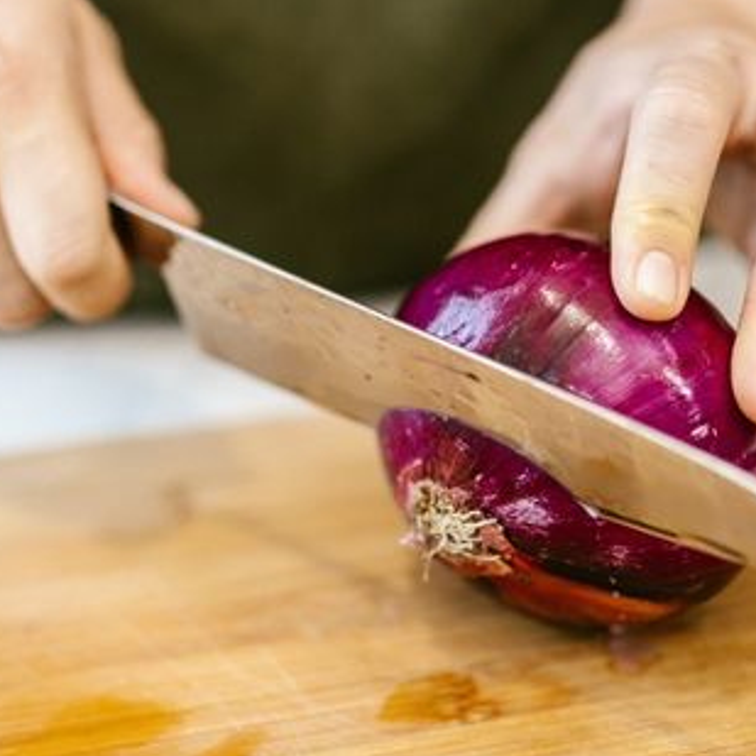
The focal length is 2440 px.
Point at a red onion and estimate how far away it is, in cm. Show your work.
Pixel: (600, 368)
Opposite edges: (532, 236), (595, 622)
Size in the image = sqrt((595 - 532)^2 + (622 - 236)^2) = 391 px
Real size ≈ 8.2 cm
Depth = focal length * real size / size in the image = 2440 * 8.2 / 391 = 51.2 cm
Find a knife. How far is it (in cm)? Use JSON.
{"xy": [500, 409], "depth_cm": 49.4}
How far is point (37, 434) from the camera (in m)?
0.632
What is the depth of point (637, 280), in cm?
50.0
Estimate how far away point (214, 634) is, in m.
0.544
